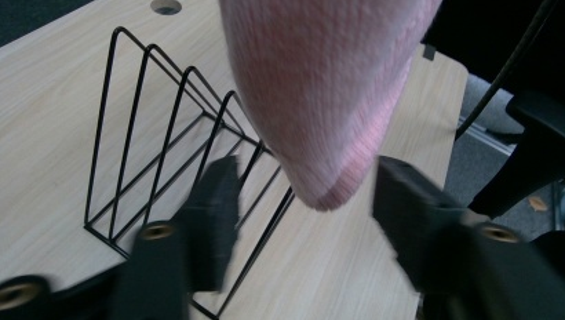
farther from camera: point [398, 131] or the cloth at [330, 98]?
Point [398, 131], by depth.
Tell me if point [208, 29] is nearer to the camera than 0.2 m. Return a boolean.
False
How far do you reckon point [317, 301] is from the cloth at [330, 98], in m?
Straight line: 0.271 m.
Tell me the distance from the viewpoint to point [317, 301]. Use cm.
Its depth is about 30.5 cm.
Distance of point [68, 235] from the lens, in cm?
Somewhere near 29.1 cm.
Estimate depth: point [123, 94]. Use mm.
Its depth is about 392 mm.
